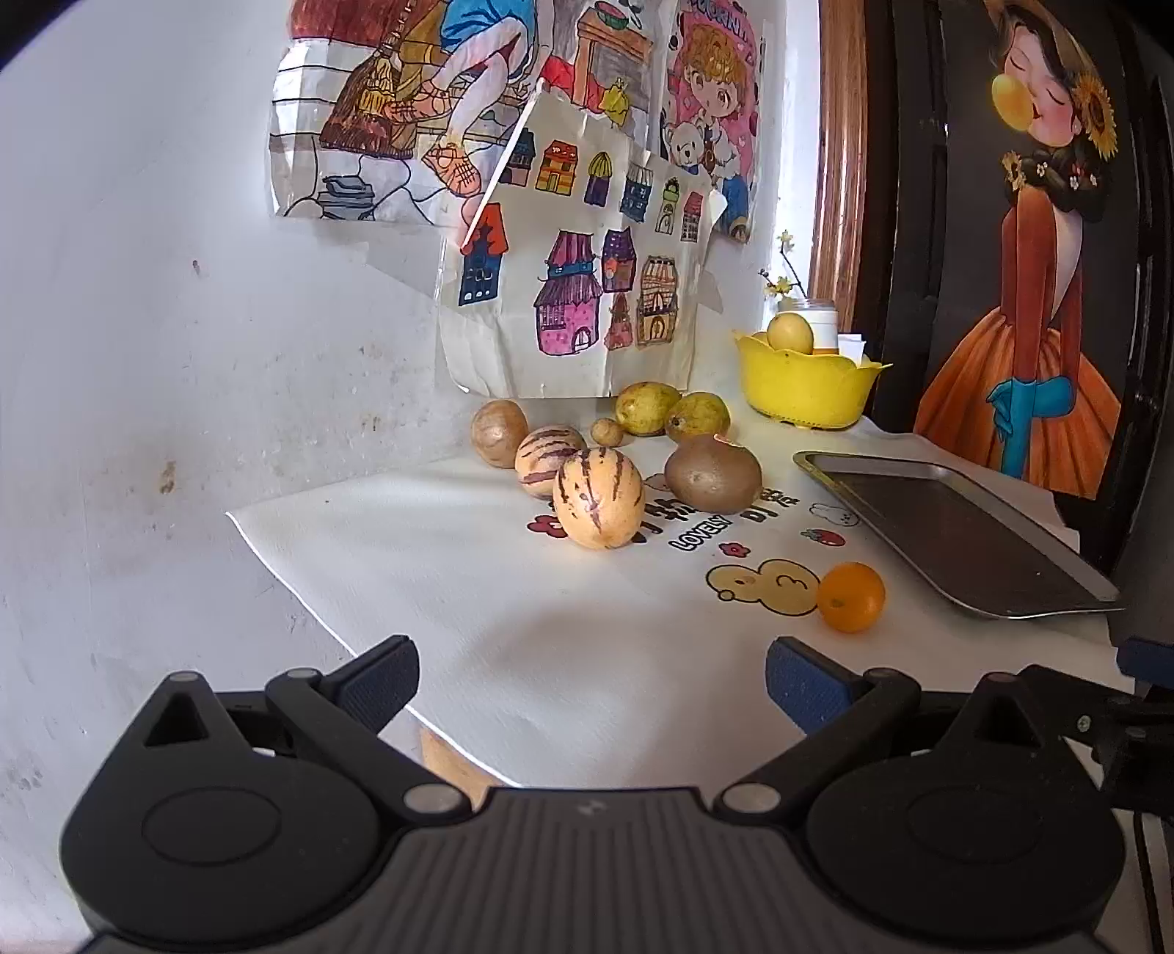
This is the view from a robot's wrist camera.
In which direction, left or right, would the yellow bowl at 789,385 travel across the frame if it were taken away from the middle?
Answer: Right.
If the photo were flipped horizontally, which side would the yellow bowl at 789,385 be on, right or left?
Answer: Left.
